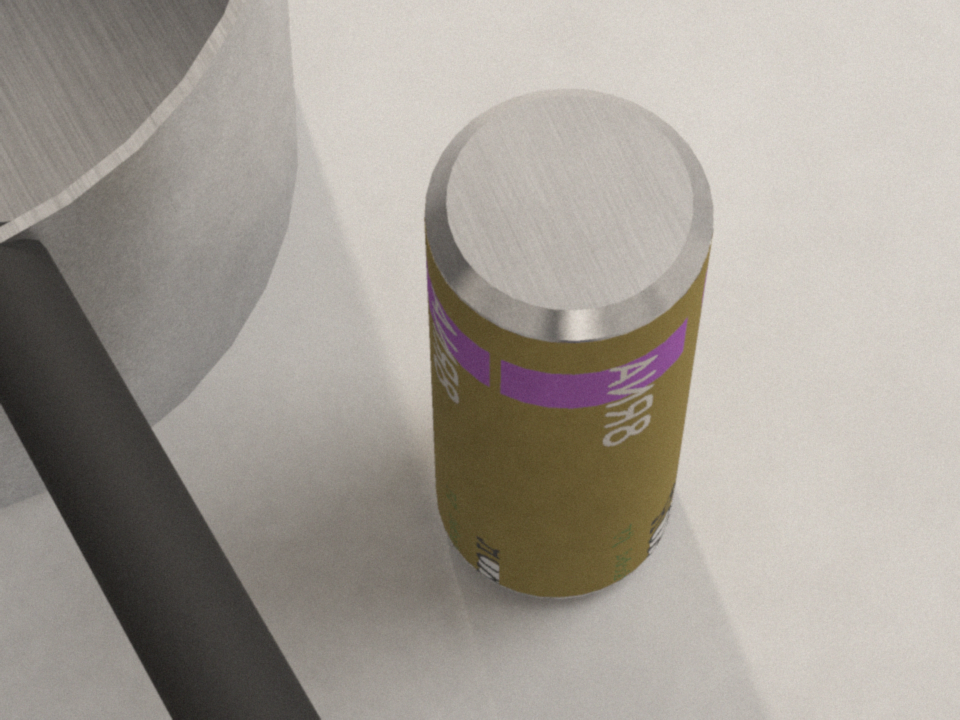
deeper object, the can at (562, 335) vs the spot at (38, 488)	spot at (38, 488)
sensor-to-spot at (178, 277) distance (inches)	23
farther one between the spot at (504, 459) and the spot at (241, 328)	spot at (241, 328)
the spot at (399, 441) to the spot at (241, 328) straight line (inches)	2
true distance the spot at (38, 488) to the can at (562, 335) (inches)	7
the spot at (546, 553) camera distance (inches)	23
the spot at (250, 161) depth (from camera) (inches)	23
